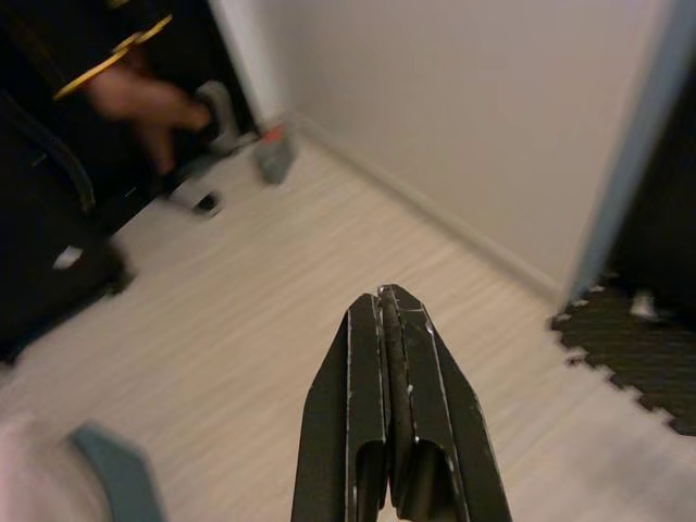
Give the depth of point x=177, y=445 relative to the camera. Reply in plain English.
Relative to the camera, point x=177, y=445 sits at a depth of 938 mm.
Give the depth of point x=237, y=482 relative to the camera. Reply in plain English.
Relative to the camera, point x=237, y=482 sits at a depth of 870 mm.
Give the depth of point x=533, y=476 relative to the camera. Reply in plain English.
Relative to the camera, point x=533, y=476 sits at a depth of 810 mm.
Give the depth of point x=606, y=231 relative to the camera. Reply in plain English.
Relative to the camera, point x=606, y=231 sits at a depth of 837 mm.
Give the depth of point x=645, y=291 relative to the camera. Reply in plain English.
Relative to the camera, point x=645, y=291 sits at a depth of 896 mm.
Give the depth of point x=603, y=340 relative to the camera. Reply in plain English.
Relative to the camera, point x=603, y=340 sits at a depth of 902 mm.
